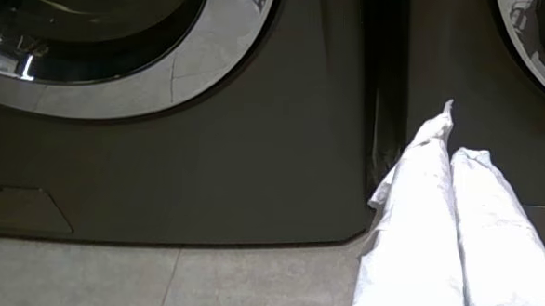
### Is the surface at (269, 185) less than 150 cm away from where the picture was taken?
Yes.

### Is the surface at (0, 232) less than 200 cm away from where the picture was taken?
Yes.

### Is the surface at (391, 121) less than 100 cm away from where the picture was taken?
Yes.

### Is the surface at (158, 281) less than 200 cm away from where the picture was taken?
Yes.

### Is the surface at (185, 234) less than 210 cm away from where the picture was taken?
Yes.

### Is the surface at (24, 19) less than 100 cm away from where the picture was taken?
Yes.

